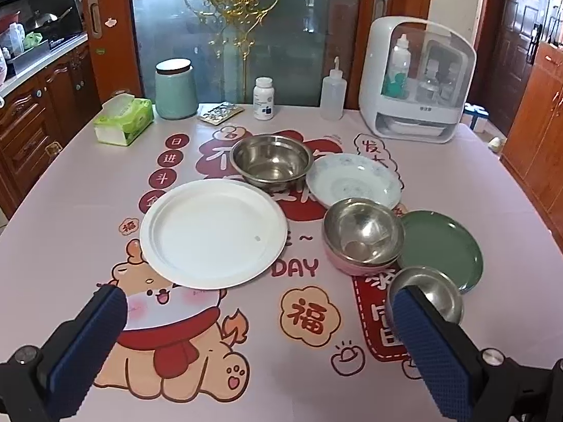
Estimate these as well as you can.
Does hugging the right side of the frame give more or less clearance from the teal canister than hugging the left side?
more

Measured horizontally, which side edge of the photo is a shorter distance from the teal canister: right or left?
left

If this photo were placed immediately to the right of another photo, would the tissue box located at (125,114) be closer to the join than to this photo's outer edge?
yes

